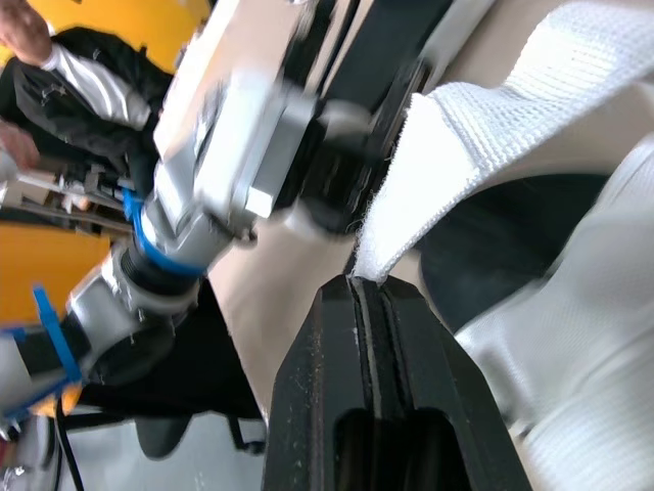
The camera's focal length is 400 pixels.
Prompt: depth from camera for the white strap at pixel x=461, y=153
Give it in mm. No need to be exact.
Response: 75 millimetres.

Prompt: Which object has the greater depth, point x=402, y=153 or point x=95, y=342?
Response: Point x=95, y=342.

Prompt: Is distance camera to point x=182, y=269 smaller than 130 millimetres?
Response: No.

